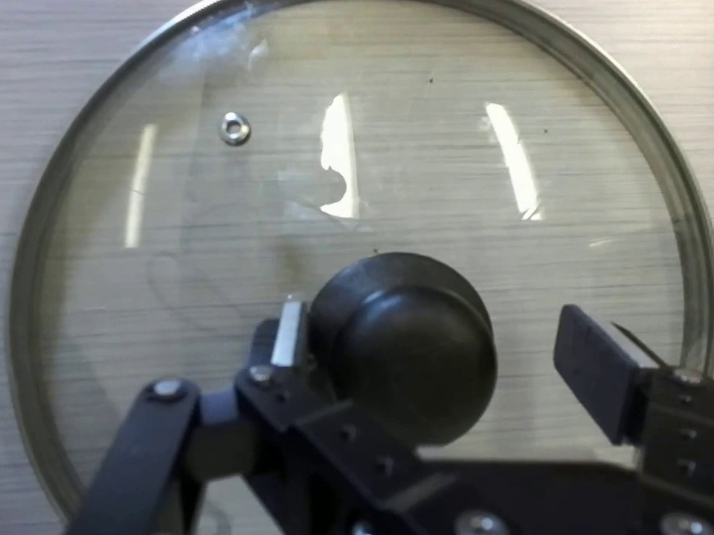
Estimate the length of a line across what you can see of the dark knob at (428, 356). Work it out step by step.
Physical span ≈ 6.0 cm
Edge pixels: (326, 284), (489, 400)
Apparent span = √((489 - 326)² + (400 - 284)²) = 200 px
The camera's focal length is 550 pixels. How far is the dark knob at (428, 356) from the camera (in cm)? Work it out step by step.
Distance = focal length × physical span / apparent span = 550 × 6.0 / 200 = 16.5 cm
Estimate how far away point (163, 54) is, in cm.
18.7
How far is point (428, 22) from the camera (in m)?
0.19
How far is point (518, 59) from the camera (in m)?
0.20
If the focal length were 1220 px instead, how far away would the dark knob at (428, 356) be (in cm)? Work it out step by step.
Distance = focal length × physical span / apparent span = 1220 × 6.0 / 200 = 36.6 cm
